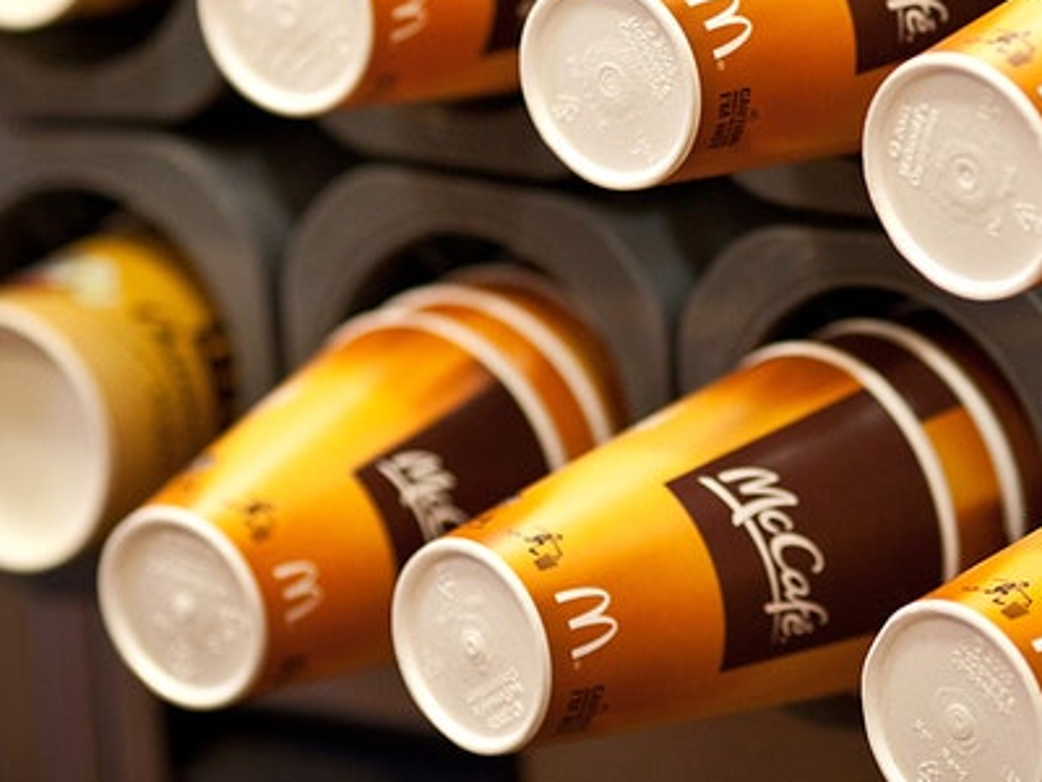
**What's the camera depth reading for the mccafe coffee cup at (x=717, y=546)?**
Close to 118 cm.

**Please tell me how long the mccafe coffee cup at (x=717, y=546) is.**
14 cm, roughly.

